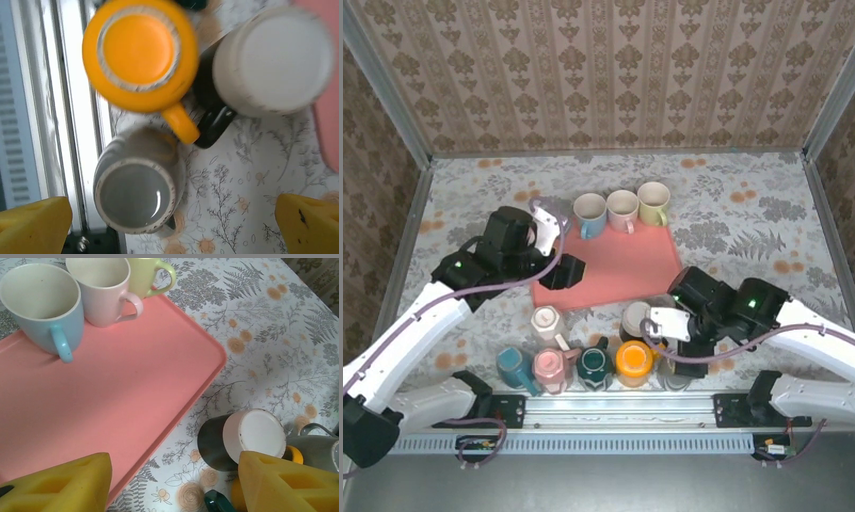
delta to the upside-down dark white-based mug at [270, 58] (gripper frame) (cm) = 6.2 right, 5.6 up, 6.5 forward
